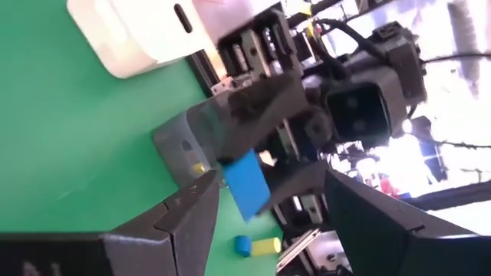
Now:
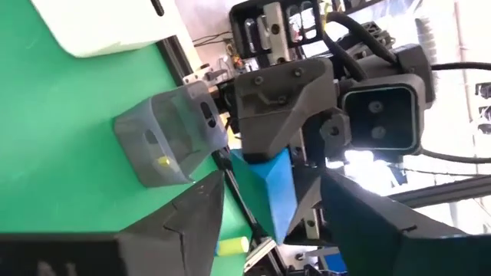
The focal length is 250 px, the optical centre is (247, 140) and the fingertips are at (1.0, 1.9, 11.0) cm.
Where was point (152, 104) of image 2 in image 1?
[187, 117]
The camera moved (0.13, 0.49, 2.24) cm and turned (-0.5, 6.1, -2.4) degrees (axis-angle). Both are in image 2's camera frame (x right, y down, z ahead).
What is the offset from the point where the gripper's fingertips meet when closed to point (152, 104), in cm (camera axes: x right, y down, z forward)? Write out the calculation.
In image 1: (187, 117)
Lens distortion: small
Corrected for the turn = (187, 117) rotated by (0.5, -6.1, 2.4) degrees = (159, 111)
Disparity in x = 159 − 152 = 7 px, too small to triangulate
Depth by eye ≈ 32.5 cm
Right of the camera ≈ -12.5 cm
Down from the camera ≈ -4.7 cm
Offset = (right, down, depth) − fingertips = (-12.5, -4.7, 32.5) − (1.0, 1.9, 11.0) = (-13.5, -6.6, 21.5) cm
If I closed now, would that point be between the fingertips? no
